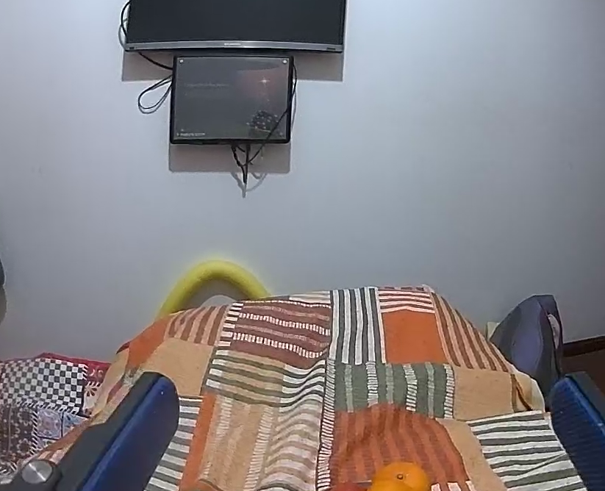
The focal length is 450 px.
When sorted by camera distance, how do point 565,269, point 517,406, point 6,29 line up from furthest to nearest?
point 565,269, point 6,29, point 517,406

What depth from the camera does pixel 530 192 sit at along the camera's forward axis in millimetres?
1660

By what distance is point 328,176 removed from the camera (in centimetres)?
154.4

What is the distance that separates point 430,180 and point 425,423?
1.140 m

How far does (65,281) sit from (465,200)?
153.0 cm

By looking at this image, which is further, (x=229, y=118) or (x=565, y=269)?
(x=565, y=269)

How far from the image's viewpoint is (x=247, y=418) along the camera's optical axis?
0.618 m

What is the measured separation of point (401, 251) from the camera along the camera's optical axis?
5.392 ft

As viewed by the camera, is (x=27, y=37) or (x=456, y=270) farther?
(x=456, y=270)

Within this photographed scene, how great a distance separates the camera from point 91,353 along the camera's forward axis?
1571mm

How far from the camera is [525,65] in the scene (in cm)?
153.1

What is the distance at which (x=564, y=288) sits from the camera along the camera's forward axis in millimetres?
1802

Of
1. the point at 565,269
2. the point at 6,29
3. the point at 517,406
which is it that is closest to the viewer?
the point at 517,406

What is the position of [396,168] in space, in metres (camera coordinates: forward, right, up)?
(1.567, 0.331, 0.274)

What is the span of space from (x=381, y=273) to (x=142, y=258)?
86.8 cm

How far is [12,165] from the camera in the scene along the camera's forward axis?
1.371 meters

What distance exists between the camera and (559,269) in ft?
5.810

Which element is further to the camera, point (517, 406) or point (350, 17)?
point (350, 17)

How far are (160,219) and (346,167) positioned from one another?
0.666 meters

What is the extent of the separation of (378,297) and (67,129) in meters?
1.186

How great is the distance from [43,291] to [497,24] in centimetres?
199.1

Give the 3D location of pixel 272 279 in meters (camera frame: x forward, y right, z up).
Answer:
(1.603, -0.108, -0.120)

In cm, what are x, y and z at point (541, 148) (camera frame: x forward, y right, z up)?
(162.2, 95.9, 40.0)
